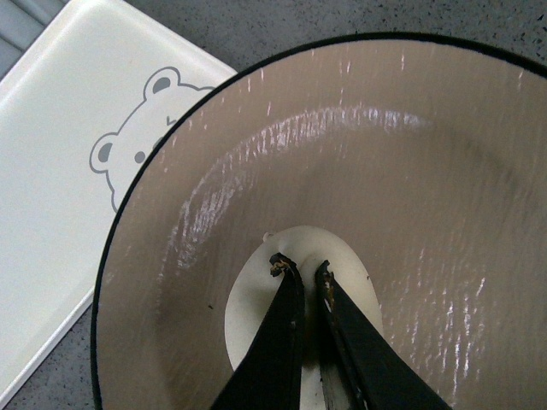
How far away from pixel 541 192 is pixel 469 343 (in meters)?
0.059

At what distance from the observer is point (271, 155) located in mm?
172

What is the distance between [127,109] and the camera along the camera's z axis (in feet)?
0.917

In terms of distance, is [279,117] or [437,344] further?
[279,117]

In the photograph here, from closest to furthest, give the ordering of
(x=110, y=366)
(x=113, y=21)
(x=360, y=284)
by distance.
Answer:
(x=360, y=284), (x=110, y=366), (x=113, y=21)

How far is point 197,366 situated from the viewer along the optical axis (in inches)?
6.08

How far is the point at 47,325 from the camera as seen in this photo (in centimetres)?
23.4

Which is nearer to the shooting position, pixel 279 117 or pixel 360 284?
pixel 360 284

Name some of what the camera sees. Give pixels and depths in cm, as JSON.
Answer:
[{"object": "plate", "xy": [411, 170], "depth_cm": 14.8}, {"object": "tray", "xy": [68, 170], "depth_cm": 28.4}, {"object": "bun", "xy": [255, 299], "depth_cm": 10.3}]

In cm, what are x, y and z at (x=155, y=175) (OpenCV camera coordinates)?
(-6.0, -1.8, 17.3)

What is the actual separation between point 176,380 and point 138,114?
20.4 cm

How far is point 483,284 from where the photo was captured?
0.413 feet

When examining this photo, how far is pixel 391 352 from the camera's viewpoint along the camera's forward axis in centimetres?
6.7

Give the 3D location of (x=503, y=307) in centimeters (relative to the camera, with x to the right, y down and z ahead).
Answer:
(8.2, 3.5, 12.0)

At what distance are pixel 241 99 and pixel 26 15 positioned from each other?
34.7cm

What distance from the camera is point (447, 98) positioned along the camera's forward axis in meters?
0.135

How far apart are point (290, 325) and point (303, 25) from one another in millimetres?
218

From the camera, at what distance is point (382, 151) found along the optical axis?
154mm
